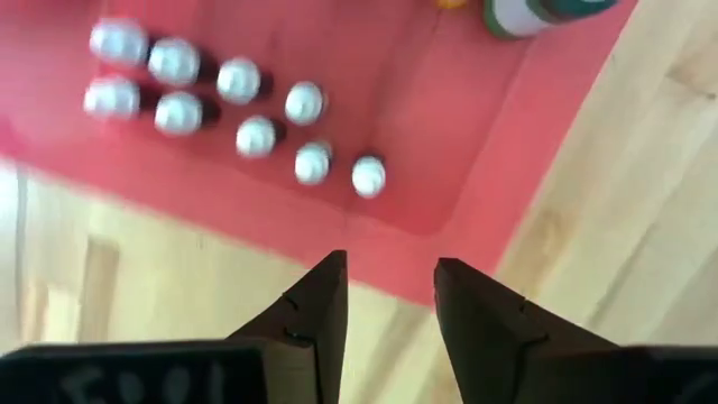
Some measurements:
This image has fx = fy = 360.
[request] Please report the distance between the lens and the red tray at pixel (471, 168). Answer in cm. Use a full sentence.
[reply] The red tray at pixel (471, 168) appears at a camera distance of 22.5 cm.
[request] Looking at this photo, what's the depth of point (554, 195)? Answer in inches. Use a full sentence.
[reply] Measured from the camera, point (554, 195) is 9.0 in away.
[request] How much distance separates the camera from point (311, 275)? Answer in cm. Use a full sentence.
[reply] From the lens, point (311, 275) is about 8.7 cm away.
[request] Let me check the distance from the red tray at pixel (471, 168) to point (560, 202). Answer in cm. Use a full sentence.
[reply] The distance separating the red tray at pixel (471, 168) and point (560, 202) is roughly 6.2 cm.
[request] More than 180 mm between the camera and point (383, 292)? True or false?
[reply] true
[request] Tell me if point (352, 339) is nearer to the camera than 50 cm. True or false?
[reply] true
